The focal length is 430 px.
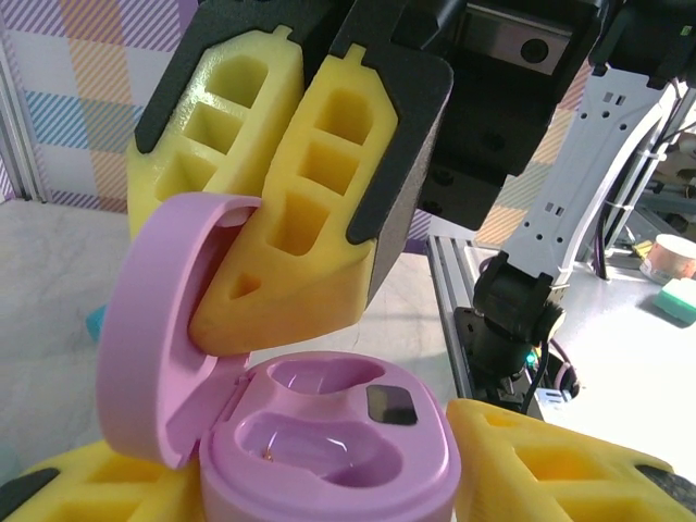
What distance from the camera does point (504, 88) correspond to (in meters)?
0.111

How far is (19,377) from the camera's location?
0.425m

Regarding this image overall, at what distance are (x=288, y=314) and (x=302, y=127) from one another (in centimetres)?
3.6

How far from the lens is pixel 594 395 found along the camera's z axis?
50.4 centimetres

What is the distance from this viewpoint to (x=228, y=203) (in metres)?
0.064

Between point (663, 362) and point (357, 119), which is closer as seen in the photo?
point (357, 119)

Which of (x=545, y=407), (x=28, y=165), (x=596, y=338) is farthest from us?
(x=28, y=165)

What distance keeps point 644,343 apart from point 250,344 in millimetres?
689

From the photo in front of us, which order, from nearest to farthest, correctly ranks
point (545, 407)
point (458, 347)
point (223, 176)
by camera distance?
point (223, 176)
point (545, 407)
point (458, 347)

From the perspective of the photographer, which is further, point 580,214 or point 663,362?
point 663,362

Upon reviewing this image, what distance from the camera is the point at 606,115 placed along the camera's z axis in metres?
0.372

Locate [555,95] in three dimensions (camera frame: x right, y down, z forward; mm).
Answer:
(54, -42, 106)

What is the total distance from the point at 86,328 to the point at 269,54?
507 mm

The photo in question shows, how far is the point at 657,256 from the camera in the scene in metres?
0.731

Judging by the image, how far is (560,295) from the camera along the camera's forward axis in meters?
0.430

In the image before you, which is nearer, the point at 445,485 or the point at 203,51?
the point at 445,485

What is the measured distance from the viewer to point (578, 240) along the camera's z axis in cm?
40.4

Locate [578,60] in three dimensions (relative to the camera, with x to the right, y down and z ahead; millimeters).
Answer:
(54, -46, 97)

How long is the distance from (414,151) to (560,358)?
1.828 ft

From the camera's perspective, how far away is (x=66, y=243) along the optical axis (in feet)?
2.058

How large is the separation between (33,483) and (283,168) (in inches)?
2.46

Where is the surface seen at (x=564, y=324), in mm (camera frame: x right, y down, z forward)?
(321, 90, 611)
